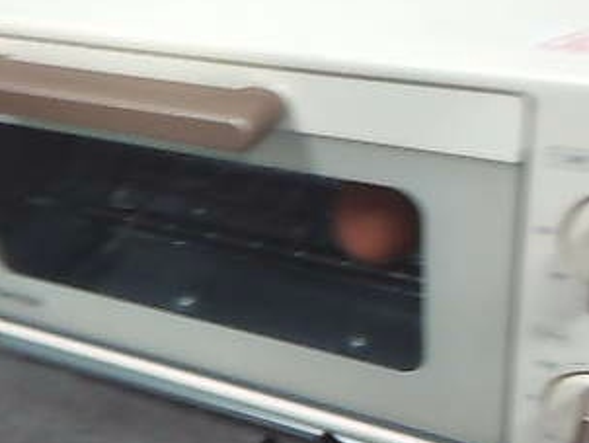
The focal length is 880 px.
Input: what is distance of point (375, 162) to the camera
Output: That's 30 centimetres.
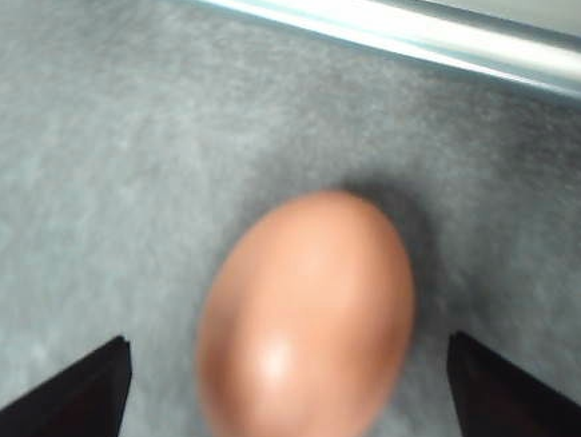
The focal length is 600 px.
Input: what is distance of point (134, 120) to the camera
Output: That's 17 centimetres.
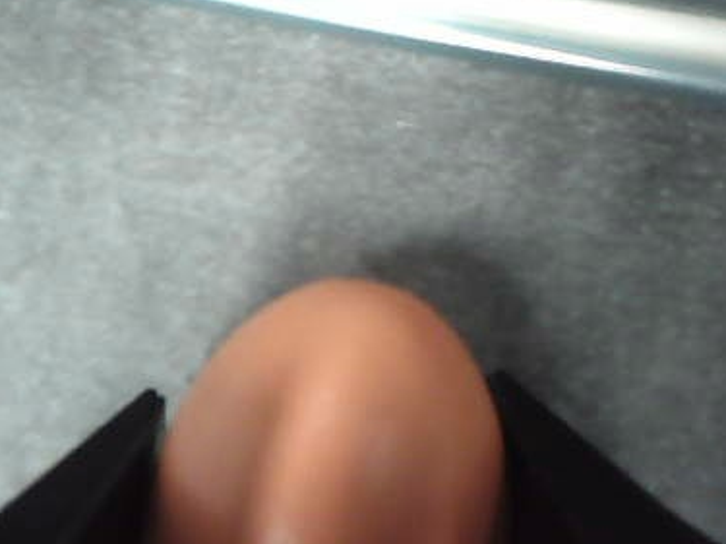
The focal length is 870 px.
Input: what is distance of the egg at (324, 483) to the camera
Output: That's 8 centimetres.
